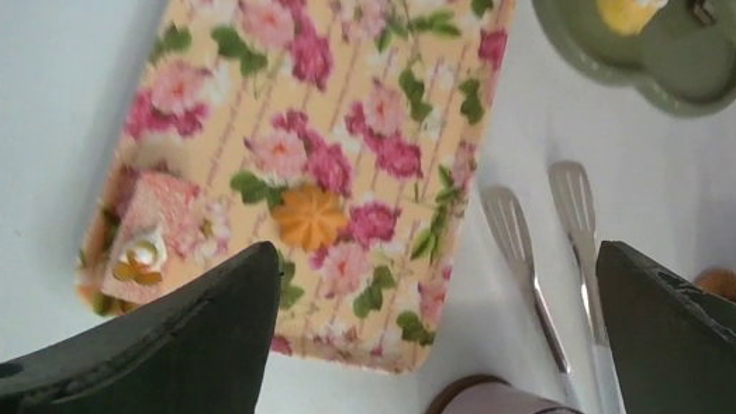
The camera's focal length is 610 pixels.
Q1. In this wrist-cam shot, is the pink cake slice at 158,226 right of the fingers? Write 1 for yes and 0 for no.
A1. 0

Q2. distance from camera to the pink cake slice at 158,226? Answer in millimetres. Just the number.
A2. 307

